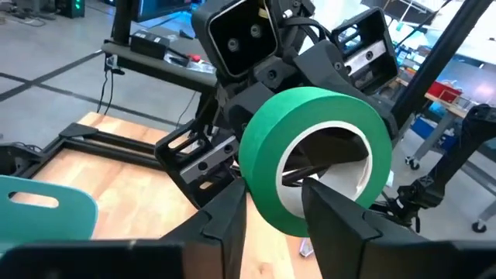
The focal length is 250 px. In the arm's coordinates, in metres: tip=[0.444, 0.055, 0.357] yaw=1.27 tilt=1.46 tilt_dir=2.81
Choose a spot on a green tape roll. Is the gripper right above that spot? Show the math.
Green tape roll: pixel (315, 155)
Spot straight below the gripper: (273, 185)
Error right in the picture ~ 0.017 m
Error up in the picture ~ 0.014 m
Picture right, in the arm's axes = (cos(yaw), sin(yaw)) = (cos(1.27), sin(1.27)) = (0.296, 0.955)
Picture up, in the arm's axes = (-sin(yaw), cos(yaw)) = (-0.955, 0.296)
Move = error right * picture right + error up * picture up = 0.017 * (0.296, 0.955) + 0.014 * (-0.955, 0.296) = (-0.008, 0.020) m
Goal = tip + move = (0.444, 0.055) + (-0.008, 0.020) = (0.436, 0.075) m
Length of the move = sqrt((-0.008)**2 + 0.020**2) = 0.022 m
Lined up (within 0.02 m)? 0.022 >= 0.02, so no
